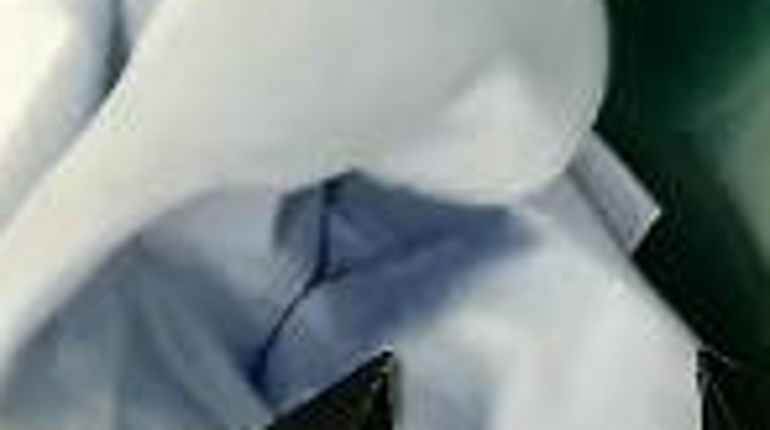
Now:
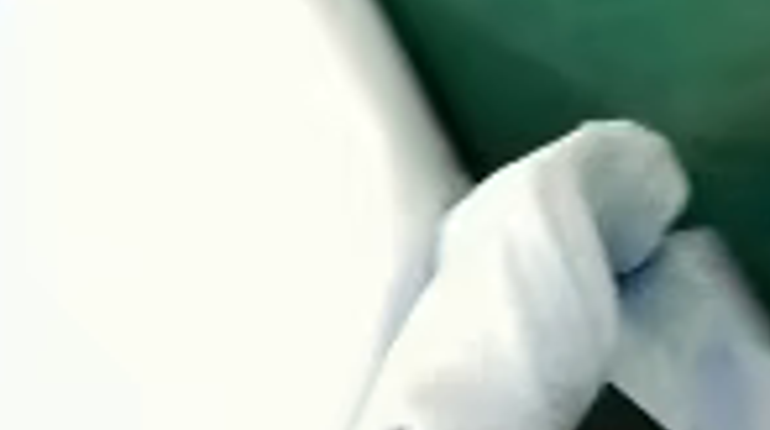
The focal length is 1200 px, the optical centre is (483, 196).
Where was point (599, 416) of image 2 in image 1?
on the gripper
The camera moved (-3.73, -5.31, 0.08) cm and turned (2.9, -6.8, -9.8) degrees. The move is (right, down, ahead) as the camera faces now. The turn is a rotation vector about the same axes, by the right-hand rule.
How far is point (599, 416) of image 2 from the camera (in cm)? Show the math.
Match in image 1: it moves with the camera, so can't triangulate
Depth by eye ≈ 13.9 cm
